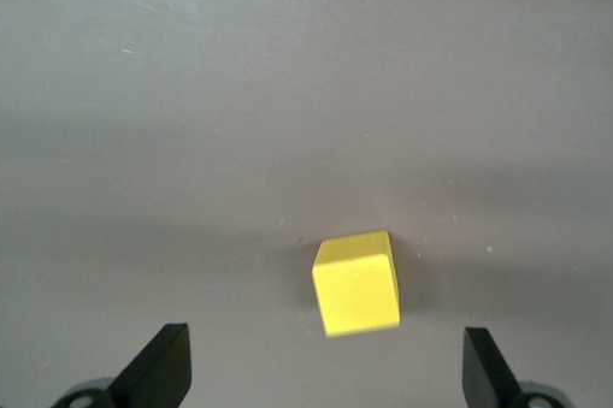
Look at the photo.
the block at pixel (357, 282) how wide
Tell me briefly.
I'd say 2.1 in.
